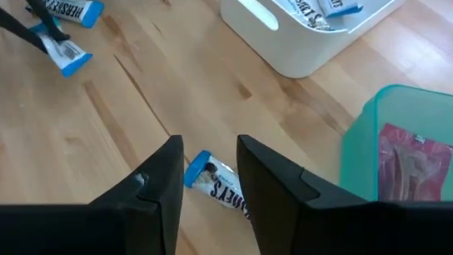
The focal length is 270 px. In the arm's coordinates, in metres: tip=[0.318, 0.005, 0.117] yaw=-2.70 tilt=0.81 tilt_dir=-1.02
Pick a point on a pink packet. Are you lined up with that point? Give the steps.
Pink packet: pixel (415, 157)
Spot straight below the gripper: (221, 188)
Offset right in the image ~ 0.153 m
Offset up in the image ~ 0.023 m
Image right, in the arm's axes = (cos(yaw), sin(yaw)) = (cos(-2.70), sin(-2.70)) = (-0.904, -0.427)
Image up, in the arm's axes = (-sin(yaw), cos(yaw)) = (0.427, -0.904)
Move = offset right * image right + offset up * image up = 0.153 * (-0.904, -0.427) + 0.023 * (0.427, -0.904) = (-0.128, -0.086) m
Target = tip + move = (0.318, 0.005) + (-0.128, -0.086) = (0.190, -0.081) m
Length of the move = sqrt((-0.128)**2 + (-0.086)**2) = 0.154 m
Lined up (within 0.02 m)? 0.154 >= 0.02, so no
